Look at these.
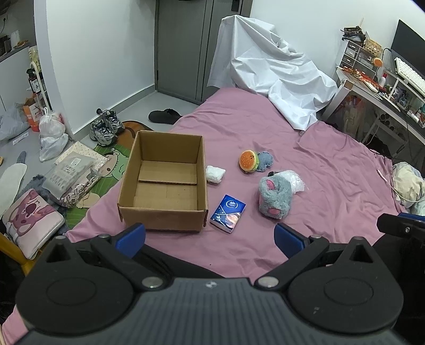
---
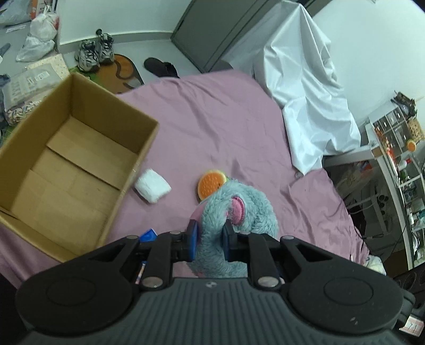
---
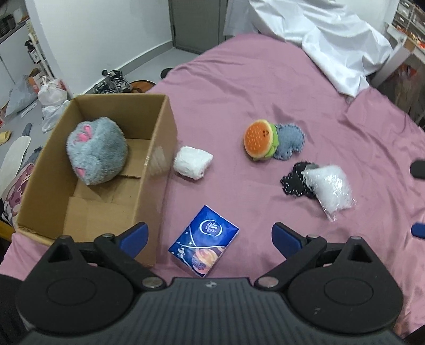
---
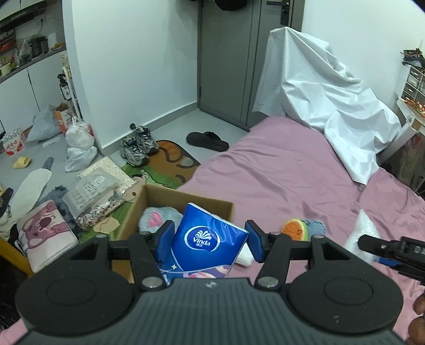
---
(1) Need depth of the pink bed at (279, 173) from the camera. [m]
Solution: Approx. 0.465 meters.
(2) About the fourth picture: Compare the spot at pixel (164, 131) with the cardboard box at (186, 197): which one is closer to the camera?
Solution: The cardboard box at (186, 197).
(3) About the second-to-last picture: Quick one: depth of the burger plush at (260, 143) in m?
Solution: Approx. 0.255 meters.
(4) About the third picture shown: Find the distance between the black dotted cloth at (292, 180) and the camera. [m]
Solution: Approx. 0.246 meters.
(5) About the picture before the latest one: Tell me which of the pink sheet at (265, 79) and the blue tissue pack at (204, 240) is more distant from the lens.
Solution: The pink sheet.
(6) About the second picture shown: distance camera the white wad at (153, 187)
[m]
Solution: Approx. 0.267 meters.
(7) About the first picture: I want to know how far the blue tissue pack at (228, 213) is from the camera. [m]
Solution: Approx. 0.397 meters.
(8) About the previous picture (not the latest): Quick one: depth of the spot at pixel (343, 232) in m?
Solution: Approx. 0.209 meters.
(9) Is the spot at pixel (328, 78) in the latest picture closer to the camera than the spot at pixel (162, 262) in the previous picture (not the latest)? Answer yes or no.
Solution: No.
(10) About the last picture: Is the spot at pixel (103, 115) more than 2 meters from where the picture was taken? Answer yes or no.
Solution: No.
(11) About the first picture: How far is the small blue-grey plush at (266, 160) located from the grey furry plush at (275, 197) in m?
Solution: Approx. 0.147 meters.
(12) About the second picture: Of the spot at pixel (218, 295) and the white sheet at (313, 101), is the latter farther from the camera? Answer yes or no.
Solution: Yes.
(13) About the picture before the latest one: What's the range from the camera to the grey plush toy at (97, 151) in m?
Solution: Approx. 0.208 meters.
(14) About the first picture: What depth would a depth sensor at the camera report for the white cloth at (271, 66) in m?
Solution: Approx. 0.840 meters.
